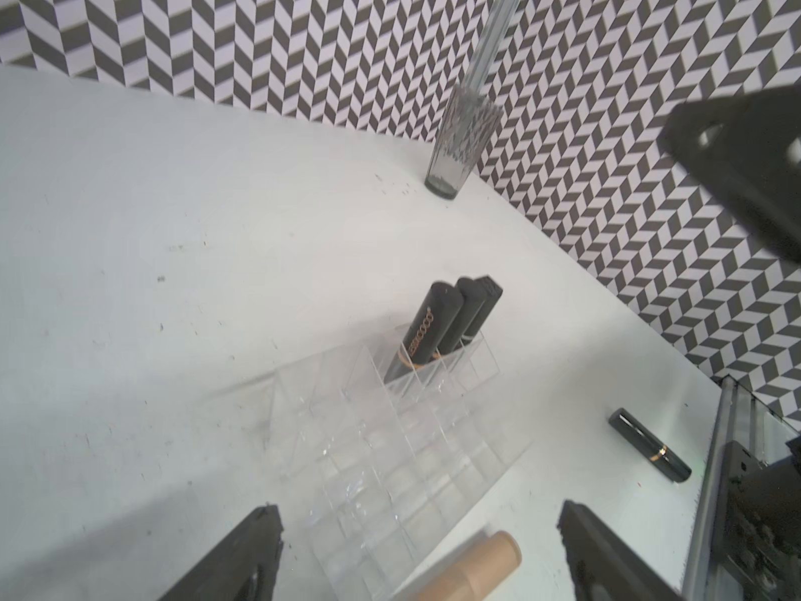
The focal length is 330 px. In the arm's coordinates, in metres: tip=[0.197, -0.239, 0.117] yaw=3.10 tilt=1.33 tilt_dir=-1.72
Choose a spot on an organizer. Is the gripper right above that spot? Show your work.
Organizer: at (388, 458)
Going straight down, the gripper lands at: (317, 599)
Offset right in the picture ≈ 0.036 m
Offset up in the picture ≈ 0.075 m
Picture right, in the arm's axes = (cos(yaw), sin(yaw)) = (cos(3.10), sin(3.10)) = (-0.999, 0.042)
Picture up, in the arm's axes = (-sin(yaw), cos(yaw)) = (-0.042, -0.999)
Move = offset right × picture right + offset up × picture up = 0.036 × (-0.999, 0.042) + 0.075 × (-0.042, -0.999) = (-0.039, -0.073) m
Target = tip + move = (0.197, -0.239) + (-0.039, -0.073) = (0.158, -0.312) m
Distance to move = √((-0.039)² + (-0.073)²) = 0.083 m
Lined up (within 0.02 m)? 0.083 ≥ 0.02, so no
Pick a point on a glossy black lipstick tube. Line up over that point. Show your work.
Glossy black lipstick tube: at (622, 420)
Going straight down, the gripper lands at: (317, 599)
Offset right in the picture ≈ 0.279 m
Offset up in the picture ≈ 0.153 m
Picture right, in the arm's axes = (cos(yaw), sin(yaw)) = (cos(3.10), sin(3.10)) = (-0.999, 0.042)
Picture up, in the arm's axes = (-sin(yaw), cos(yaw)) = (-0.042, -0.999)
Move = offset right × picture right + offset up × picture up = 0.279 × (-0.999, 0.042) + 0.153 × (-0.042, -0.999) = (-0.285, -0.141) m
Target = tip + move = (0.197, -0.239) + (-0.285, -0.141) = (-0.088, -0.380) m
Distance to move = √((-0.285)² + (-0.141)²) = 0.318 m
Lined up before the move (within 0.02 m)? 0.318 ≥ 0.02, so no
